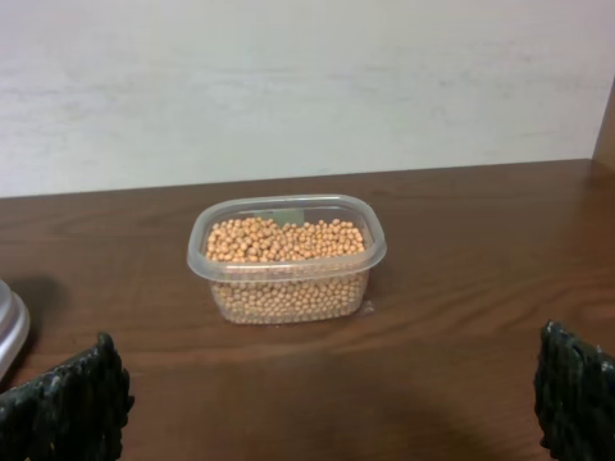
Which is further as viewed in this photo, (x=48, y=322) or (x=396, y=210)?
(x=396, y=210)

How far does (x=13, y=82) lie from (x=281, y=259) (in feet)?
1.43

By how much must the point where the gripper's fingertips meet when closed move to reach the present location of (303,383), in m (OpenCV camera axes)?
(-0.006, 0.078, 0.210)

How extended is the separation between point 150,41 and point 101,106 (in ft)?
0.35

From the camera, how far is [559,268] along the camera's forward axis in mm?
419

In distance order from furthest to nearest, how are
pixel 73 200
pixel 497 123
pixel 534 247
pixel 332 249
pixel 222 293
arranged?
pixel 497 123
pixel 73 200
pixel 534 247
pixel 332 249
pixel 222 293

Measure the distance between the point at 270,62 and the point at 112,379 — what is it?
0.52 metres

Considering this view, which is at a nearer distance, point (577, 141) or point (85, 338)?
point (85, 338)

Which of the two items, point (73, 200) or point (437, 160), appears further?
point (437, 160)

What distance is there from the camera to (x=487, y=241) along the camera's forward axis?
469 mm

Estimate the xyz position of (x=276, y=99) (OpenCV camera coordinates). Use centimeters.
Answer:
(-4.3, -18.2, 57.5)

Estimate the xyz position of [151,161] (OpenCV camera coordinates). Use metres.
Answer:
(-0.219, -0.097, 0.592)

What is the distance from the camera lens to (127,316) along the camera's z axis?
372 millimetres

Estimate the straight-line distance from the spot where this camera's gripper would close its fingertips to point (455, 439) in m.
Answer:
0.21

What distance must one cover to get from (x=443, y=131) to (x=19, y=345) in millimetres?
584

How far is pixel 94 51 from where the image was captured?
0.52 metres

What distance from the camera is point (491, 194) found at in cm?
57.7

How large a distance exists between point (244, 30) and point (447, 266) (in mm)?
383

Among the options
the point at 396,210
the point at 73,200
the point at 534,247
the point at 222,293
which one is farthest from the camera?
the point at 73,200

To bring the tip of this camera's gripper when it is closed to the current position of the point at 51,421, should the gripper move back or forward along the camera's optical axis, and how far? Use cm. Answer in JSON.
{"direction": "back", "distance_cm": 2.0}

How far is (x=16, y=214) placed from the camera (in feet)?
1.80

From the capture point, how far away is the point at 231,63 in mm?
544

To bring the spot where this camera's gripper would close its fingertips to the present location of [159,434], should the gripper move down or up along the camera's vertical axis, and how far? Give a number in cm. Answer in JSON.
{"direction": "down", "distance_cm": 9.9}

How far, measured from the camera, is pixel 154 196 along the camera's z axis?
58.7cm

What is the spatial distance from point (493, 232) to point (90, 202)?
52.7 centimetres

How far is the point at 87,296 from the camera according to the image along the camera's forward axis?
0.40m

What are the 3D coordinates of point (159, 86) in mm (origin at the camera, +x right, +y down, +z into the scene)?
(-193, -188, 545)
